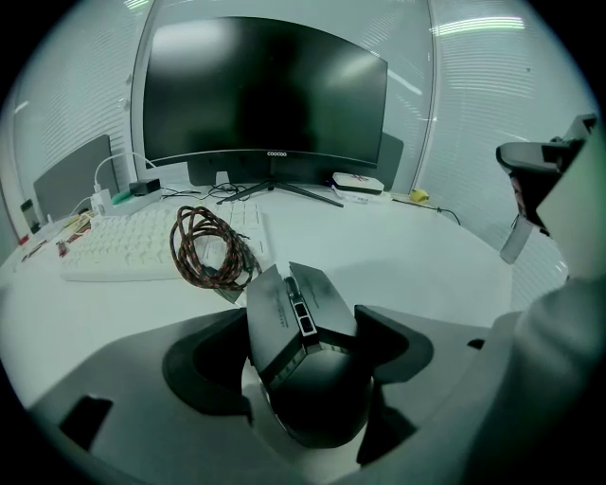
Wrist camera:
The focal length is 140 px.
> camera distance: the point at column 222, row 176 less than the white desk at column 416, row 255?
No.
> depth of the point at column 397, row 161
51.7 cm.
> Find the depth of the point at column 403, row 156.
56.5 cm.
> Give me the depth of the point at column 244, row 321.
9.1 cm.
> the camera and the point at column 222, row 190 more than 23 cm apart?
Yes.
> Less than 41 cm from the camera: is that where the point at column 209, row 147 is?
Yes.
